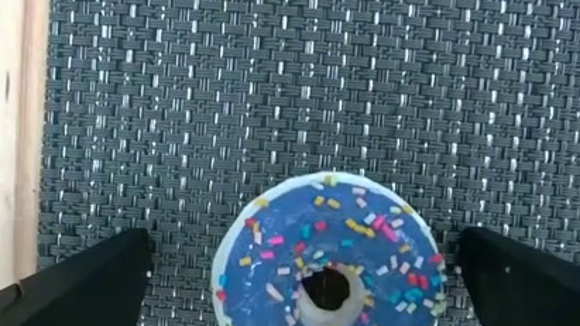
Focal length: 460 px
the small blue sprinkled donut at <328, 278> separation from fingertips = 1.5 cm.
